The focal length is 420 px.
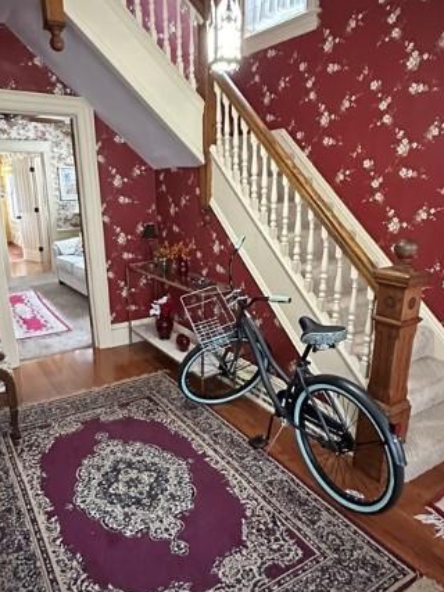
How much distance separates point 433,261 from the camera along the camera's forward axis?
2.65 metres

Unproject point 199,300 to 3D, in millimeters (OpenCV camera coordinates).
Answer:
(-188, 36, 3183)

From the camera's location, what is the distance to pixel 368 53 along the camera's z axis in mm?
2752

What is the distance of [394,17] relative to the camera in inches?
103

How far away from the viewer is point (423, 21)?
2.50 meters

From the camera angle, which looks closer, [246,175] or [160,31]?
[246,175]

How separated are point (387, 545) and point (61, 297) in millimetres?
4968

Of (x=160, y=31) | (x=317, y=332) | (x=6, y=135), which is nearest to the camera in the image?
(x=317, y=332)

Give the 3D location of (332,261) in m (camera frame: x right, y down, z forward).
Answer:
(0.73, -0.23, 2.94)

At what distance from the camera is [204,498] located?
198 centimetres

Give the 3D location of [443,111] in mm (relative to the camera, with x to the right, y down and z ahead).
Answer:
(1217, -1023, 2488)

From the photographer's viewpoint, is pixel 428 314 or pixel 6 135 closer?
pixel 428 314

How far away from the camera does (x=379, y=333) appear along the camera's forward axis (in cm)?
201

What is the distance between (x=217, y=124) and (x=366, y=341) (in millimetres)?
1790

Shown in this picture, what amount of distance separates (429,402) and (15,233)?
806 centimetres

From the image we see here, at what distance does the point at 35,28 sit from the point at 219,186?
1.61 m

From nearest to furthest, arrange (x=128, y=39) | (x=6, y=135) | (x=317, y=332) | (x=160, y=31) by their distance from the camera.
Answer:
1. (x=317, y=332)
2. (x=128, y=39)
3. (x=160, y=31)
4. (x=6, y=135)

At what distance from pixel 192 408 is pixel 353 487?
109cm

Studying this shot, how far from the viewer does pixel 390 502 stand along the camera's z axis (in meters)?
1.78

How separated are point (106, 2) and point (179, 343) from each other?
2.31 meters

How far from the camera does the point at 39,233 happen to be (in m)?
7.37

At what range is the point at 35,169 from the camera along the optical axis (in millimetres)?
7218

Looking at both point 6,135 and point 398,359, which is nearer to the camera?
point 398,359
